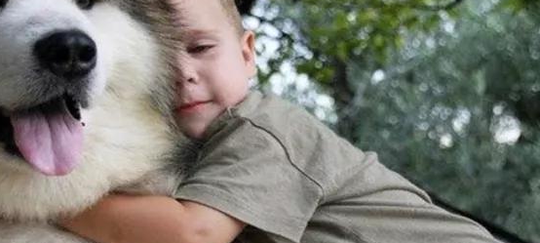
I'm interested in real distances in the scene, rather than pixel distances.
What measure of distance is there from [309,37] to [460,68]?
1.05m

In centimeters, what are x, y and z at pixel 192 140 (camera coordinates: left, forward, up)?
(21, 334, -5)

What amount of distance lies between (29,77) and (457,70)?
5489 mm

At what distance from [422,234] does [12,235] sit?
1.05 meters

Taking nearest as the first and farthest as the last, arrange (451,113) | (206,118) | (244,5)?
(206,118) → (244,5) → (451,113)

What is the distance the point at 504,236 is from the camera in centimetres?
468

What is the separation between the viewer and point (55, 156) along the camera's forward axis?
282 cm

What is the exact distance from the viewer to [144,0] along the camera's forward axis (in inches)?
123

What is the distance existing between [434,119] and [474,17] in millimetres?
1171

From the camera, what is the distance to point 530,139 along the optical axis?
7.62m

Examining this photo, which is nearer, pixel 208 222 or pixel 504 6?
pixel 208 222

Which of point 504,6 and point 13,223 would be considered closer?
point 13,223

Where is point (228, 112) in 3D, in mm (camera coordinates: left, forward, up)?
(110, 3338, 23)

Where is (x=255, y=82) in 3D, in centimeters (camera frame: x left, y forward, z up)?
(7, 651, 20)

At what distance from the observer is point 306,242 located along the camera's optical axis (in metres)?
3.18

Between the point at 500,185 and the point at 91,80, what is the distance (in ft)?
15.6

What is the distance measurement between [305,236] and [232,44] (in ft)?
1.93

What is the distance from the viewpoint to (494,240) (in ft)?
11.2

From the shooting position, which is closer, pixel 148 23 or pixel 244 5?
pixel 148 23

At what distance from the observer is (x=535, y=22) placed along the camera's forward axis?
27.2 feet

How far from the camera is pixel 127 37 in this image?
300cm

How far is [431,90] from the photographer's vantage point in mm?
7876

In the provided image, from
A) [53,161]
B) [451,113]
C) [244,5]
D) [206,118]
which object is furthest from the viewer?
[451,113]
